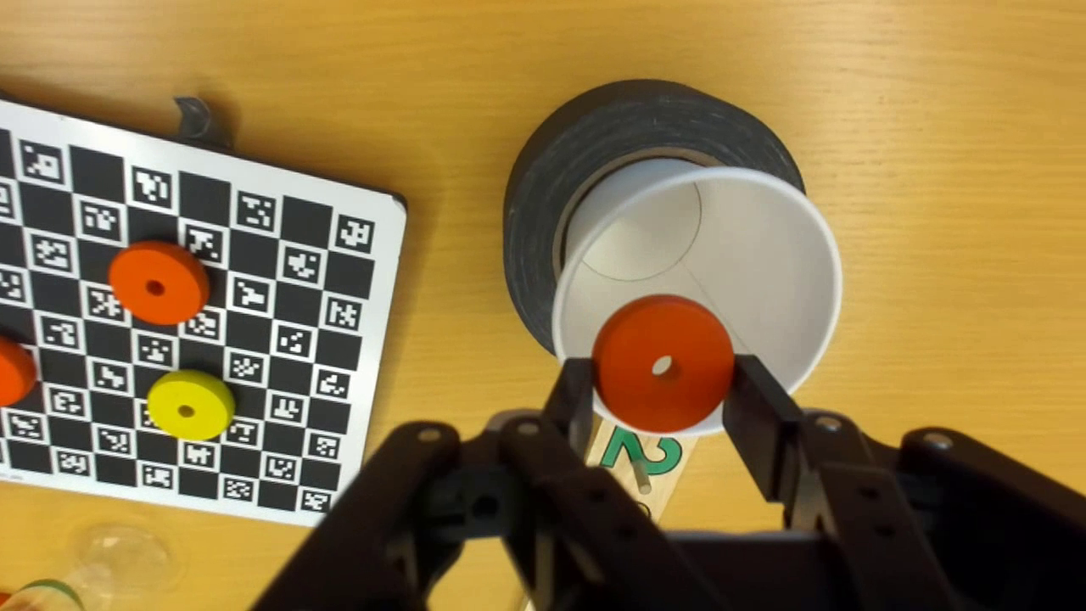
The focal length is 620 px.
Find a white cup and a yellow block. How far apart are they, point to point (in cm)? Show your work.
White cup: at (707, 234), depth ~ 27.3 cm
Yellow block: at (190, 400), depth ~ 28.7 cm
Offset across the image ~ 24.6 cm
Depth offset = 28.7 - 27.3 = 1.4 cm
Straight-line distance = sqrt(offset across the image**2 + depth offset**2) = sqrt(24.6**2 + 1.4**2) = 24.6 cm
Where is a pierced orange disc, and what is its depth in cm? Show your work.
Position in the image: (662, 350)
Opposite edges: (641, 298), (684, 428)
Size in pixels = sqrt((684 - 641)**2 + (428 - 298)**2) = 137 px
Actual size ~ 3.7 cm
Depth = focal length * actual size / size in pixels = 620 * 3.7 / 137 = 16.7 cm
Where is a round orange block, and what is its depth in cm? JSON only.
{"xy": [159, 285], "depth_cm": 26.3}
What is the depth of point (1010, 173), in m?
0.290
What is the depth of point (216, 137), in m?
0.253
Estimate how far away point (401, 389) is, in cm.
31.8
